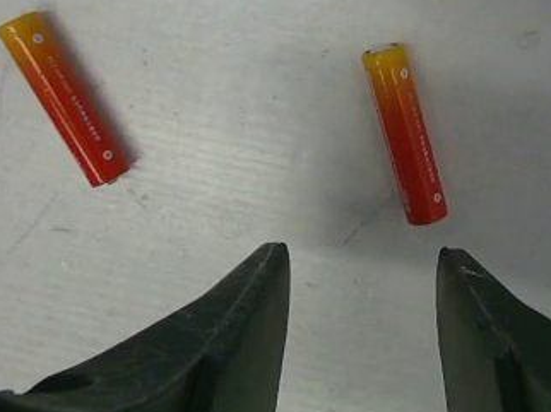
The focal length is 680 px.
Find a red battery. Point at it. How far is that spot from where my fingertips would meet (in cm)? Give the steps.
Where the fingertips would meet: pixel (359, 260), depth: about 14.9 cm
Red battery: pixel (385, 65), depth: about 15.2 cm
Ahead = object depth - fingertip depth = 15.2 - 14.9 = 0.3 cm
Right of the fingertips: about 0.6 cm
Down from the fingertips: about -4.3 cm
Distance = sqrt(ahead^2 + right^2 + down^2) = sqrt(0.3^2 + 0.6^2 + (-4.3)^2) = 4.4 cm
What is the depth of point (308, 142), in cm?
16.6
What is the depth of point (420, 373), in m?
0.188
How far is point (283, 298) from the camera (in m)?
0.142
